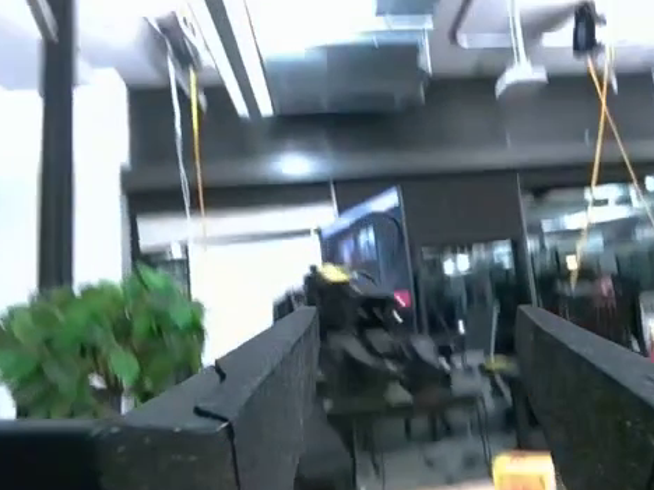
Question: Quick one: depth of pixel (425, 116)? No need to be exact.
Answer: Depth: 12 feet.

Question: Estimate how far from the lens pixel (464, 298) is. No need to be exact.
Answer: Pixel (464, 298) sits about 12 feet away.

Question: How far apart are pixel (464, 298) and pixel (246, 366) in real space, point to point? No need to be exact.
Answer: Just about 12 feet.

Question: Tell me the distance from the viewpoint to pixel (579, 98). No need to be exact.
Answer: 12 feet, roughly.

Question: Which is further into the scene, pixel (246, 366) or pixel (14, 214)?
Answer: The more distant is pixel (14, 214).

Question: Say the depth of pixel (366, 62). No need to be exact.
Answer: It's 11 feet away.

